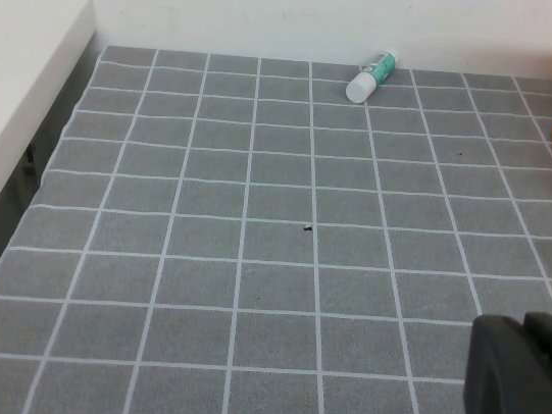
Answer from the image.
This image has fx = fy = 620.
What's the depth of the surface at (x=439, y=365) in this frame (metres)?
~0.326 m
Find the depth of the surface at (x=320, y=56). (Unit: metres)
~0.566 m
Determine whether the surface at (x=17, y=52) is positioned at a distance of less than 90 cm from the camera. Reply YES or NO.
YES
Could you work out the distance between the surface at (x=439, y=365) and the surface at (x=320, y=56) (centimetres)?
~32.9 cm
